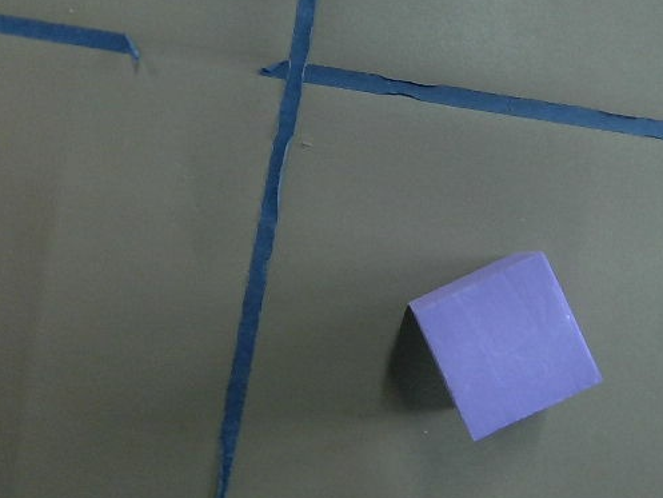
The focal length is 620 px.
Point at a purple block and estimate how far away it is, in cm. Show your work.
Position in the image: (500, 329)
Endpoints: (474, 273), (538, 410)
Size in the image = √((538 - 474)² + (410 - 273)²) = 151 px
True size ≈ 6.3 cm
Distance from the camera = focal length × true size / size in the image = 620 × 6.3 / 151 = 25.9 cm
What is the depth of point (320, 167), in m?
0.32
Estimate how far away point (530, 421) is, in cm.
31.7
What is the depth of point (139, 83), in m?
0.32
